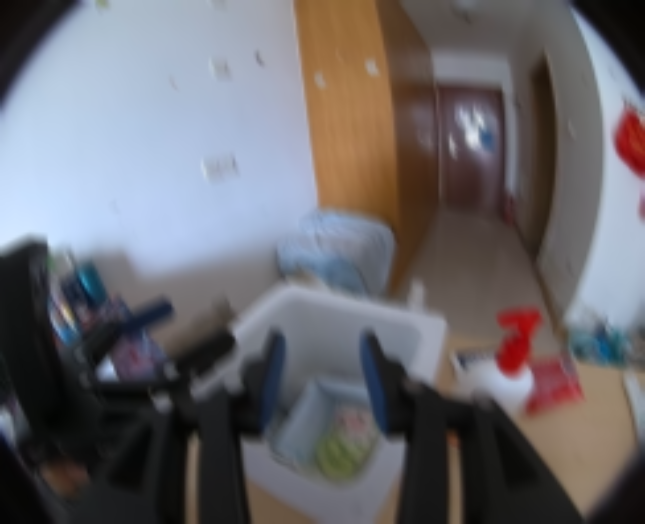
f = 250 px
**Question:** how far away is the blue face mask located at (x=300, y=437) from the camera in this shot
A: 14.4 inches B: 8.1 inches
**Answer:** B

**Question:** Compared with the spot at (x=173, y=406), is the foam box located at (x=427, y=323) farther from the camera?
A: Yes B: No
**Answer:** A

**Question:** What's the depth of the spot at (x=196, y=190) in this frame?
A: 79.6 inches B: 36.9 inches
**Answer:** B

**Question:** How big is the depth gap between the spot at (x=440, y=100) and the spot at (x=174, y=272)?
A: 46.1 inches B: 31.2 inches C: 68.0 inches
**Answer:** C

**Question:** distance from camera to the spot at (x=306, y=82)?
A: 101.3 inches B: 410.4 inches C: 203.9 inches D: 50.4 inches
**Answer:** D

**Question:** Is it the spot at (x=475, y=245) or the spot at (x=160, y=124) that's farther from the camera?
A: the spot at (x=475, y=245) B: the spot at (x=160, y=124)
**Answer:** A

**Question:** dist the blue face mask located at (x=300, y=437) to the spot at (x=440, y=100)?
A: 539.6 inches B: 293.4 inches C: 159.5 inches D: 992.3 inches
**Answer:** C

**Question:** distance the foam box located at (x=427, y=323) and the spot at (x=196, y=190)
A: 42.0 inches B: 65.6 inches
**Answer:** A

